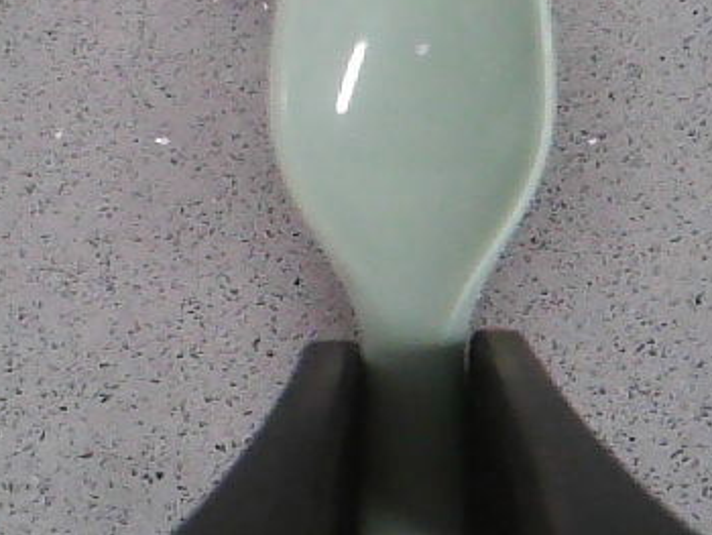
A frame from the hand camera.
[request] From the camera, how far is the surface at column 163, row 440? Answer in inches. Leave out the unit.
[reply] 14.2
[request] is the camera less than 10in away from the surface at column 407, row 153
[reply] Yep.
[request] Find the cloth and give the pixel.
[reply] Cloth not found.
